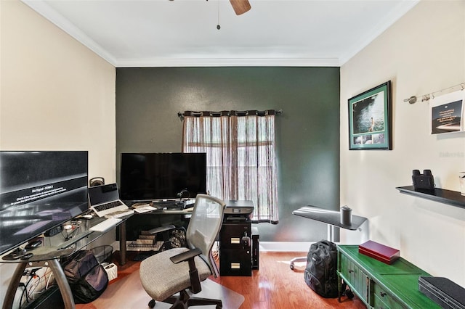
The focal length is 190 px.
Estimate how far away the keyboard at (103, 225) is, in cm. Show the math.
Endpoints: (89, 230), (122, 219)
Real size ≈ 33.4 cm
Size in pixels = √((122 − 89)² + (230 − 219)²) = 35 px
Depth = focal length × real size ÷ size in pixels = 190 × 33.4 ÷ 35 = 181.3 cm
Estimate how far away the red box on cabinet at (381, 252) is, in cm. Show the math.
Endpoints: (359, 245), (398, 258)
Real size ≈ 36.9 cm
Size in pixels = √((398 − 359)² + (258 − 245)²) = 41 px
Depth = focal length × real size ÷ size in pixels = 190 × 36.9 ÷ 41 = 171.0 cm
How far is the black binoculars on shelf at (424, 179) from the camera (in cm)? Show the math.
Endpoints: (412, 179), (434, 179)
Real size ≈ 16.1 cm
Size in pixels = 434 − 412 = 22 px
Depth = focal length × real size ÷ size in pixels = 190 × 16.1 ÷ 22 = 139.0 cm
